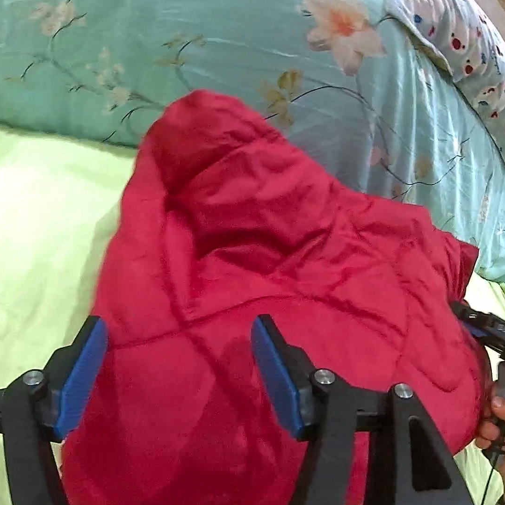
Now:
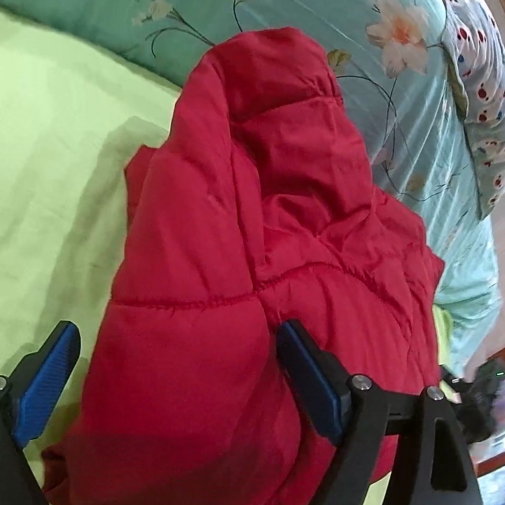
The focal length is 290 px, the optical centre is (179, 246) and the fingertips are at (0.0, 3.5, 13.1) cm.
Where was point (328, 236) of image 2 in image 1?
[282, 271]
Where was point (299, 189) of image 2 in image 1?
[234, 240]
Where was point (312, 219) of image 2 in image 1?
[256, 261]
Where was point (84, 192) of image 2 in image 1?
[83, 274]
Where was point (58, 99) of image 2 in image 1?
[55, 200]
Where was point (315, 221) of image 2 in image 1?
[260, 263]
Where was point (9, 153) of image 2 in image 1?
[23, 252]
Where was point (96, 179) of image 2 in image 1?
[91, 261]
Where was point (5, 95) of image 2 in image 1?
[14, 204]
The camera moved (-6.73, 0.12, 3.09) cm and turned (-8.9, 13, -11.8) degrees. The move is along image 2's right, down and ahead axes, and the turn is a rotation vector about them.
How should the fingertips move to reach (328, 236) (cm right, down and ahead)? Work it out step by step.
In image 1: (282, 271)
Lens distortion: too large to triangulate
Depth ≈ 14.2 cm
Right of the camera ≈ 8.1 cm
Down from the camera ≈ -0.5 cm
From the fingertips = (right, down, depth) - fingertips = (8.1, -0.5, 14.2) - (0.0, 3.5, 13.1) = (8.1, -4.0, 1.1) cm
Between the fingers? no
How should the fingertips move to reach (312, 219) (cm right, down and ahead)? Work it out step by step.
In image 1: (256, 261)
Lens distortion: too large to triangulate
Depth ≈ 13.9 cm
Right of the camera ≈ 6.9 cm
Down from the camera ≈ -1.4 cm
From the fingertips = (right, down, depth) - fingertips = (6.9, -1.4, 13.9) - (0.0, 3.5, 13.1) = (6.9, -4.9, 0.8) cm
Between the fingers? no
